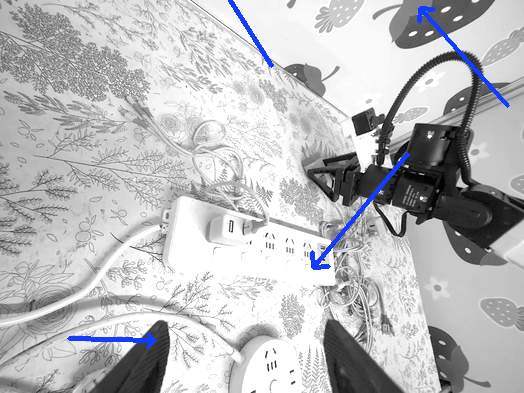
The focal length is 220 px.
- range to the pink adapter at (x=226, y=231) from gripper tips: 15.0 centimeters.
